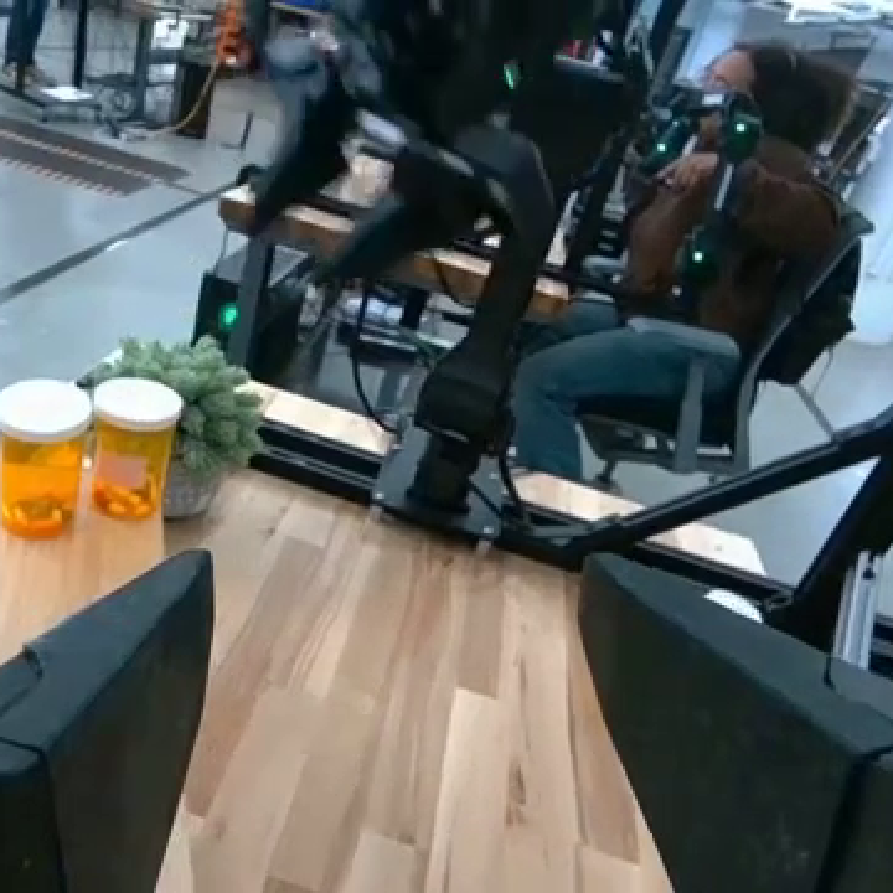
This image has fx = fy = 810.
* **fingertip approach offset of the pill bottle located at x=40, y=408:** 0.28 meters
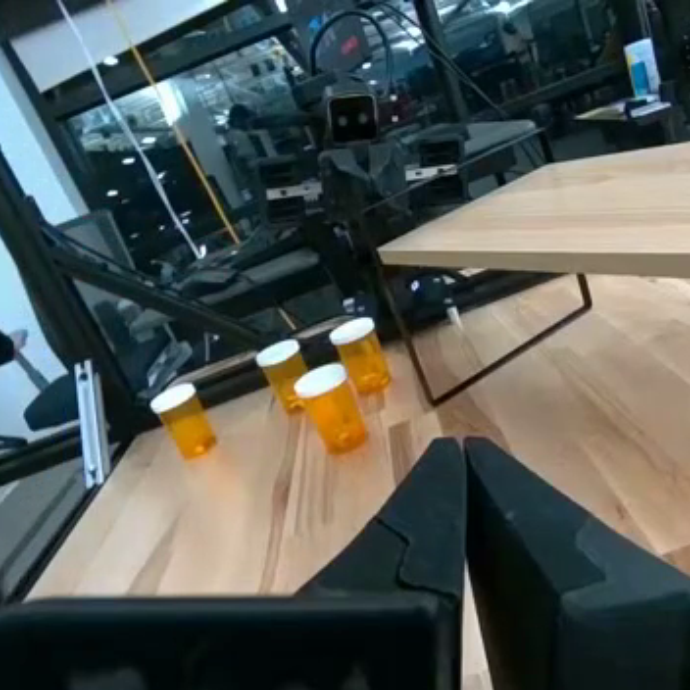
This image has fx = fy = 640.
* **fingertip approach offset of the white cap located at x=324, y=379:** 0.39 meters
